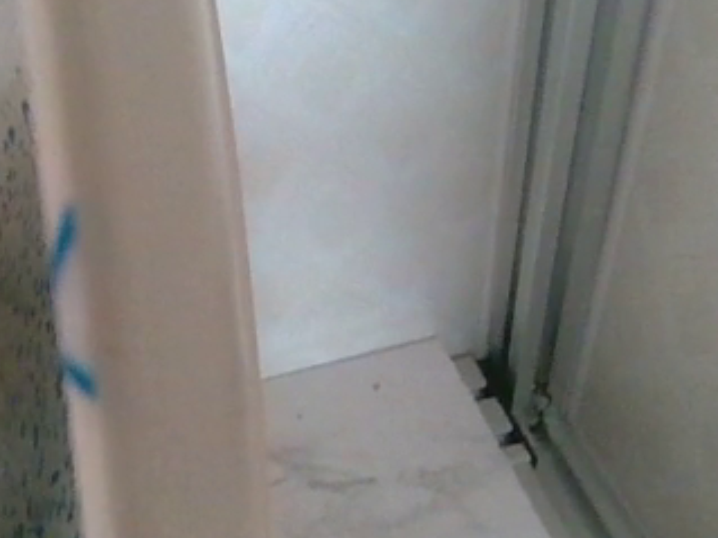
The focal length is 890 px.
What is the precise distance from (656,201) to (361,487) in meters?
0.167

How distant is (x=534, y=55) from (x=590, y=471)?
0.658 feet

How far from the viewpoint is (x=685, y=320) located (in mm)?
357

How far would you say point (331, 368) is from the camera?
1.449 ft

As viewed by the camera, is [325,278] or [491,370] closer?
[325,278]

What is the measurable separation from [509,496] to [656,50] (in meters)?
0.186

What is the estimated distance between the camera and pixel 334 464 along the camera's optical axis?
1.302 ft

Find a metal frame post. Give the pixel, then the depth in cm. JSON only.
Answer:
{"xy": [572, 217], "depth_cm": 38.9}

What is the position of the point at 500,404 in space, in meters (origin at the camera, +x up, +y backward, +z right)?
(-0.069, -0.461, 0.071)

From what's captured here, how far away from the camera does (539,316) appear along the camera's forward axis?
1.405 feet

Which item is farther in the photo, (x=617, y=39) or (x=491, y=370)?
(x=491, y=370)

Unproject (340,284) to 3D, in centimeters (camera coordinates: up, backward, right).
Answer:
(-0.7, -41.3, -0.9)

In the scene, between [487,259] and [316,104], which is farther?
[487,259]

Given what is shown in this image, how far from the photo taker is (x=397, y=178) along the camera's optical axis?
1.266ft

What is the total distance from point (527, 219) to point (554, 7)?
0.313 ft

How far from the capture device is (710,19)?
1.001ft

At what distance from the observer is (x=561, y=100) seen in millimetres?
352

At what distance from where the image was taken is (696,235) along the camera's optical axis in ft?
1.108
